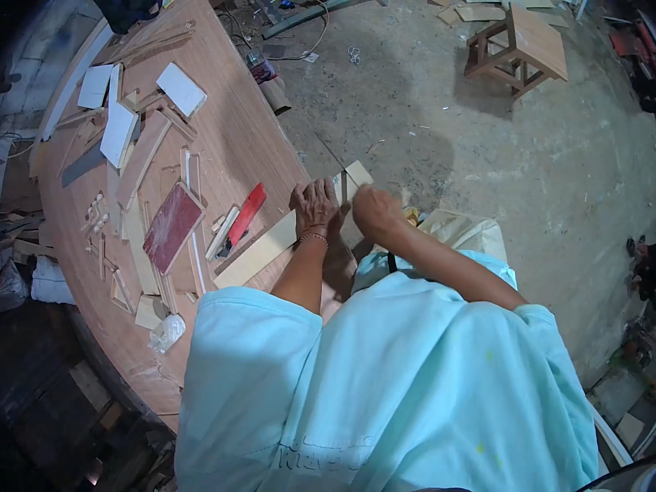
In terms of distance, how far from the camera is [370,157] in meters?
1.168

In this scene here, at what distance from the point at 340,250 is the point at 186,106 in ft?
1.550

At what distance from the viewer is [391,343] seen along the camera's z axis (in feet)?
0.621

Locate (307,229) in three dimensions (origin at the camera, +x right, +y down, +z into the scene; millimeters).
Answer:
(-38, -31, 463)

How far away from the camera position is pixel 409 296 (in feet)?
0.774

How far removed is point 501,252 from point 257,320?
58.9 centimetres

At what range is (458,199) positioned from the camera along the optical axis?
3.838 feet

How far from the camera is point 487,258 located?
401mm

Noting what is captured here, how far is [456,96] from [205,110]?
120.1cm

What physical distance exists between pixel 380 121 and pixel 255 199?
2.985 ft

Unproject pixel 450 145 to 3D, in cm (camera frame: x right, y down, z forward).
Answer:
(61.2, -51.9, 109.9)

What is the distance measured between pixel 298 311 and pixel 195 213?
14.24 inches

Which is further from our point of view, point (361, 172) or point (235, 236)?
point (235, 236)

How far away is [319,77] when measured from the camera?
1.072 metres

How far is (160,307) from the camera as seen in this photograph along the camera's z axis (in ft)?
1.903

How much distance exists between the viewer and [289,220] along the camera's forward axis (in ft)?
1.593

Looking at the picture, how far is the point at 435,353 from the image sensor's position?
18.1cm

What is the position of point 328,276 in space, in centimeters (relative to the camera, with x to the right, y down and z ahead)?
(0.1, 6.0, 50.1)

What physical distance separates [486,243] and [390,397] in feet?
1.709
